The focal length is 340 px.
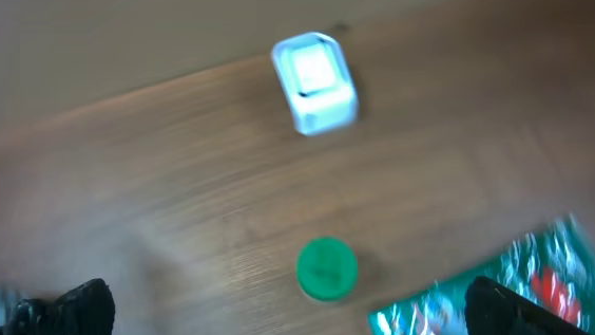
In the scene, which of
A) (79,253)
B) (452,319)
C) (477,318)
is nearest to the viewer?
(477,318)

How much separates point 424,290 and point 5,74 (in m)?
0.677

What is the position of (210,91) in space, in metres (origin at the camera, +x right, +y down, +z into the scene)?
(-0.151, -0.131, 0.592)

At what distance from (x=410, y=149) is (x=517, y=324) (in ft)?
1.534

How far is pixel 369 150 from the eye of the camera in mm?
522

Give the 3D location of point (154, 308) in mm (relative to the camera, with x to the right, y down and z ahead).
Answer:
(-185, 181, 433)

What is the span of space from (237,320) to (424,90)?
1.479ft

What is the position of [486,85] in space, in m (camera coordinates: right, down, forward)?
(0.310, -0.135, 0.566)

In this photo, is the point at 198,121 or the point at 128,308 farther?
the point at 198,121

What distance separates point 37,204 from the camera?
50.9 centimetres

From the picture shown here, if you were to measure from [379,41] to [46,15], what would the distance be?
513mm

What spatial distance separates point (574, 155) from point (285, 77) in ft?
1.430

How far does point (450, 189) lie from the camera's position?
19.15 inches

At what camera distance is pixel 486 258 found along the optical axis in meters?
0.441

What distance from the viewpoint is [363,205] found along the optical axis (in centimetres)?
48.2

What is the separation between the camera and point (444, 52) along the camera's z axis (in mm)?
603

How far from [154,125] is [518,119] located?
0.581m

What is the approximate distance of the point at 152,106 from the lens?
584 mm

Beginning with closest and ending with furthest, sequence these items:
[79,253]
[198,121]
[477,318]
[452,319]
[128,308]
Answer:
1. [477,318]
2. [452,319]
3. [128,308]
4. [79,253]
5. [198,121]

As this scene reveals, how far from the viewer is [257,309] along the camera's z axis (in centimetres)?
42.7

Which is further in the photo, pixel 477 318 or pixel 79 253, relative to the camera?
pixel 79 253

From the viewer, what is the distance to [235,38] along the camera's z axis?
578 millimetres

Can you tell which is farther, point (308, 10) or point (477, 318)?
point (308, 10)
